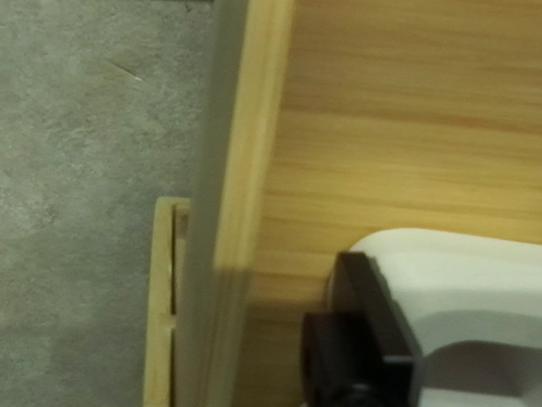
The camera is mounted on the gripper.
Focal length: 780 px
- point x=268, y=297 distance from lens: 19.4 centimeters.
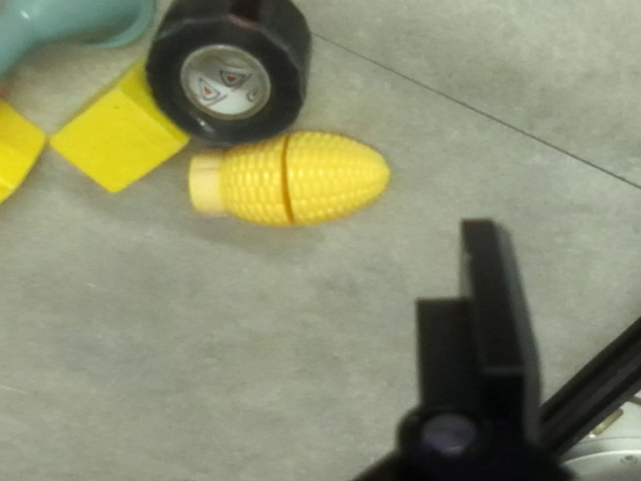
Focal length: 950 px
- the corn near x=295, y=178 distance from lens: 37.1 centimeters.
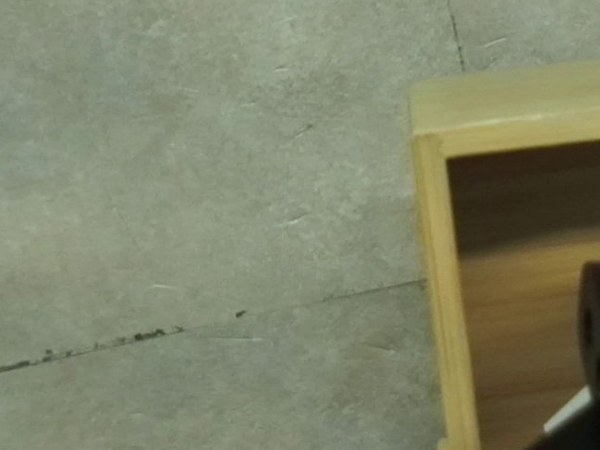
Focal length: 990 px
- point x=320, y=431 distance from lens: 36.6 centimeters.
